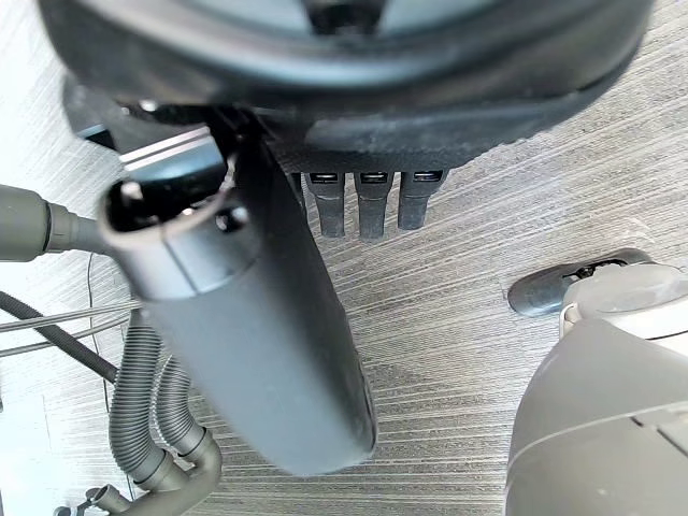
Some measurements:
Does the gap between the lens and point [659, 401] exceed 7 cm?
Yes.
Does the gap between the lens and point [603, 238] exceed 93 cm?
No.
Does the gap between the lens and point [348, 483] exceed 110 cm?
No.
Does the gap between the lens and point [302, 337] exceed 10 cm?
No.
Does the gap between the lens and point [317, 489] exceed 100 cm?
No.
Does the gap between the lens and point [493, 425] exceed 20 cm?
Yes.
